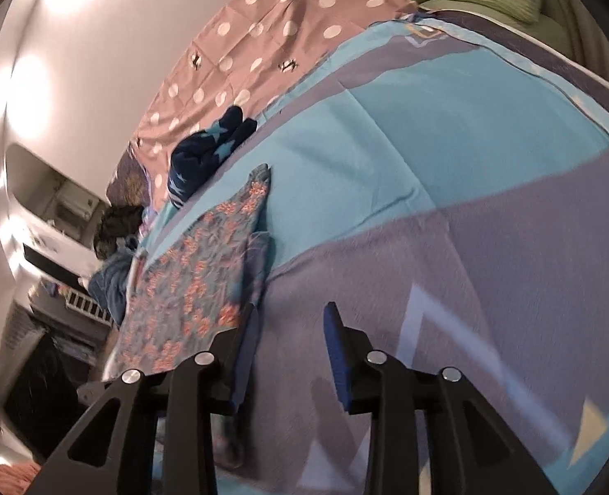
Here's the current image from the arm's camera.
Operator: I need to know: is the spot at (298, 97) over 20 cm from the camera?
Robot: Yes
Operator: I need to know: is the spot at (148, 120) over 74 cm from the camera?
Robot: Yes
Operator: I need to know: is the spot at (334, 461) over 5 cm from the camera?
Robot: Yes
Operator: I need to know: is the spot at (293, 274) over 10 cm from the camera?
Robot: Yes
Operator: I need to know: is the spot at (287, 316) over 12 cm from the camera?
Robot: Yes
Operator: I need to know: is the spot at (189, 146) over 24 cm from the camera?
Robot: Yes
